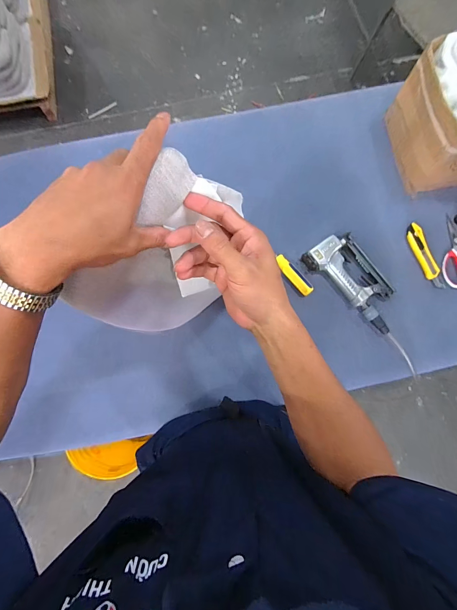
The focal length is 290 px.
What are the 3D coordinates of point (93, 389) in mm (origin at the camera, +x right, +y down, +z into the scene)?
(-311, 192, 680)

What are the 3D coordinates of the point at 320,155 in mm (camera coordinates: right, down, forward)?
(254, -413, 812)

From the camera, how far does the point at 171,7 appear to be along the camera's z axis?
186.2 cm

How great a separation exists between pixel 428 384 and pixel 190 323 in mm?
1279

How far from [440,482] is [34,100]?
2721mm

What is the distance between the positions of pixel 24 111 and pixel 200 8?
127.6cm

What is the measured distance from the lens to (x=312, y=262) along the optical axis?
678 mm

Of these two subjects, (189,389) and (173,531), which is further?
(189,389)

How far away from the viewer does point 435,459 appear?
4.328ft

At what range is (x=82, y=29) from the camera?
1.82 m

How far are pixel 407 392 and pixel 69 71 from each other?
8.340 ft

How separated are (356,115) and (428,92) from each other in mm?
196

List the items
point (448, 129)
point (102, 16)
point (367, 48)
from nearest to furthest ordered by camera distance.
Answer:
point (448, 129)
point (367, 48)
point (102, 16)

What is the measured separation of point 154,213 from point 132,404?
0.52 m

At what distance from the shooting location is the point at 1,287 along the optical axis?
0.676 feet

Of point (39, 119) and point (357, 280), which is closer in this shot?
point (357, 280)

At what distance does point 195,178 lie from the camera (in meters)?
0.29

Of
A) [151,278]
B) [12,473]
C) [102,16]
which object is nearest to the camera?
[151,278]

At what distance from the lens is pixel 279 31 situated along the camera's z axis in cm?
181.9

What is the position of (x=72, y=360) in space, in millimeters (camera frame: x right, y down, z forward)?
(-363, 129, 687)

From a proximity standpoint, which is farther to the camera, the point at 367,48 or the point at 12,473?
the point at 367,48

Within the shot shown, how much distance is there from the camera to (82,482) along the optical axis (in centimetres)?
122.5

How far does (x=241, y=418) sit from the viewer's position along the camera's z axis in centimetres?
54.2
